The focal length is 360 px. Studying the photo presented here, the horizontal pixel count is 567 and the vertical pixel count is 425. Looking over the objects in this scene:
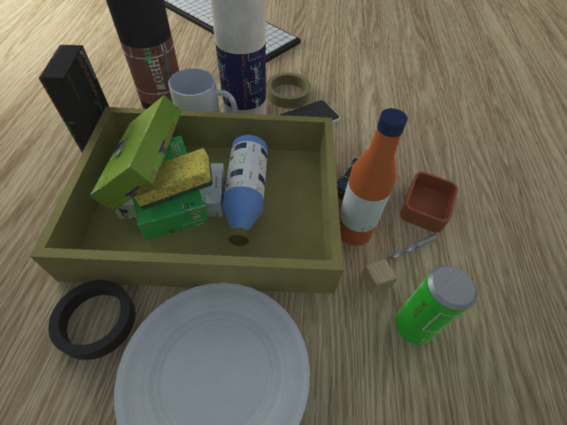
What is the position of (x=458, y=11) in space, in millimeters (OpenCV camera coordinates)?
(514, -590, 1054)

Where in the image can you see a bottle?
[244, 187]

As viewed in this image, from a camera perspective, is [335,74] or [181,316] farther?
[335,74]

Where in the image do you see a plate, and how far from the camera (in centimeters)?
(214, 362), 45.6 centimeters

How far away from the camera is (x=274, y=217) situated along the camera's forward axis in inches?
23.35

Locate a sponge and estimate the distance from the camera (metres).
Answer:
(178, 179), 0.505 metres

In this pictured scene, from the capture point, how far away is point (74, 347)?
44.2cm

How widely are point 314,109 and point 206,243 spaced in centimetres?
37.6

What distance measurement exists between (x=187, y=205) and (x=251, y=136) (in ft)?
0.540

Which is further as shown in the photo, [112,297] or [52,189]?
[52,189]

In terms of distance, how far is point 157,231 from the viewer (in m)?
0.551

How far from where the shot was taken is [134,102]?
75.9 cm

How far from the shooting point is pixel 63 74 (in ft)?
1.701

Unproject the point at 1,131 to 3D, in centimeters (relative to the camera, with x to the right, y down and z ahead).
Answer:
(-54.6, -15.7, 69.4)

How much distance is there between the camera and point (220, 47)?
60.7 cm

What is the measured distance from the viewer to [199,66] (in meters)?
0.844

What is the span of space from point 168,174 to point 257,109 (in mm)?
263

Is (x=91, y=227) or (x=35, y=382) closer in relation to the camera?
(x=35, y=382)

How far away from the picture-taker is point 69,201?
0.514 m

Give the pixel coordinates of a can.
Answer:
(436,304)

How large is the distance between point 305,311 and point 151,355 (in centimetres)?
20.8
